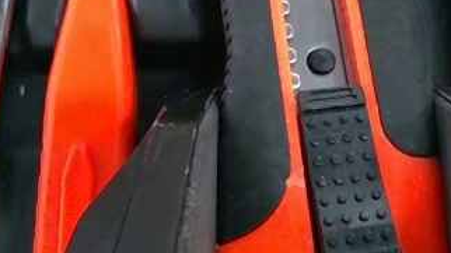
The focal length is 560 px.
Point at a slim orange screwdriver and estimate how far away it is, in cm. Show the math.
Pixel: (90, 95)
Endpoints: (47, 84), (135, 91)
Size in the image = √((135 − 47)² + (91 − 84)²) = 88 px
Real size ≈ 1.7 cm
Distance = focal length × real size ÷ size in the image = 560 × 1.7 ÷ 88 = 10.8 cm
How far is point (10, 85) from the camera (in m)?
0.110
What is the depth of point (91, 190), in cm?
9.4
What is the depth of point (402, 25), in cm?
10.5
